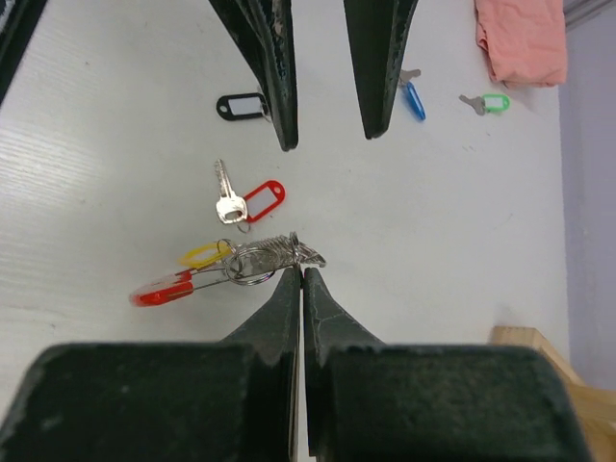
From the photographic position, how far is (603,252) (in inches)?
22.19

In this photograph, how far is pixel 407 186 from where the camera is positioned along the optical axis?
1.355 ft

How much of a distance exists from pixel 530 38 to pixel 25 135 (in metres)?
0.62

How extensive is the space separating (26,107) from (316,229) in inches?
8.93

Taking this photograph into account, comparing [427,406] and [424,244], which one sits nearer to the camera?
[427,406]

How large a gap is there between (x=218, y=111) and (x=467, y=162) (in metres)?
0.33

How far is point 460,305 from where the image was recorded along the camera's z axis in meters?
0.43

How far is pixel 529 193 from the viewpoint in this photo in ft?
1.81

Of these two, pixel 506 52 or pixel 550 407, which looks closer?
pixel 550 407

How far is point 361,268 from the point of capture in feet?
1.18

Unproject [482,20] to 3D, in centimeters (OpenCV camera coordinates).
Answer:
(25.4, -30.7, 54.0)

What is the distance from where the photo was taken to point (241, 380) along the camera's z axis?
0.03 m

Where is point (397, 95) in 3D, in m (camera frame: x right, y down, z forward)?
(0.103, -0.156, 0.429)

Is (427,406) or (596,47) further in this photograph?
(596,47)

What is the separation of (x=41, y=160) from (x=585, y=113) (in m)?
0.78

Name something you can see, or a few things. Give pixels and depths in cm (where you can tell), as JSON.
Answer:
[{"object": "blue-tagged key", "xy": [412, 96], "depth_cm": 42.7}, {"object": "yellow-tagged key", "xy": [205, 253]}, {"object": "red-tagged key", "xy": [260, 200], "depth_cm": 31.2}, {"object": "black-tagged key", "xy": [241, 106], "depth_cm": 31.6}, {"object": "green-tagged key", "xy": [491, 100], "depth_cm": 52.4}, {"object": "keyring", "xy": [260, 258]}]

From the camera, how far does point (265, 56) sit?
11.8cm

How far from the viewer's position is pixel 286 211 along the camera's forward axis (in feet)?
1.07
